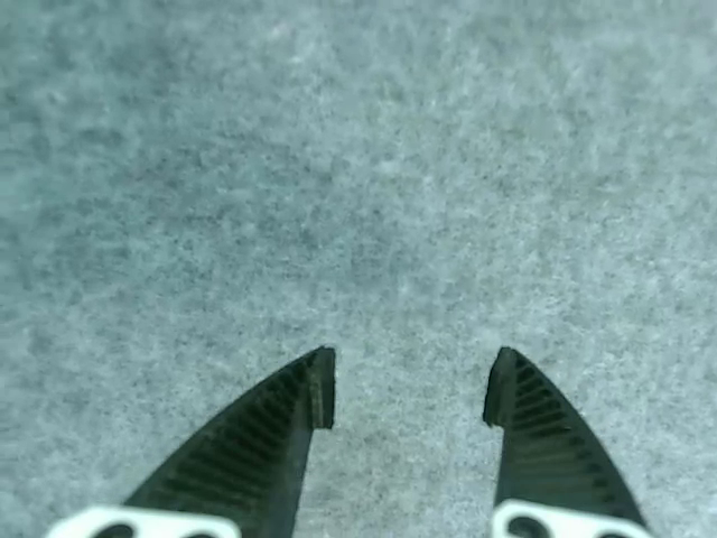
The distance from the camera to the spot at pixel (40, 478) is 155 mm.
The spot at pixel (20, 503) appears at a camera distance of 157 mm.
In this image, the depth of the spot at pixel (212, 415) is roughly 152 mm.
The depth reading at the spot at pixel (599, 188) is 141 mm.
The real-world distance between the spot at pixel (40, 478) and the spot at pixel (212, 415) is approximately 57 mm.
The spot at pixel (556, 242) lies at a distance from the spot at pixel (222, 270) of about 95 mm.
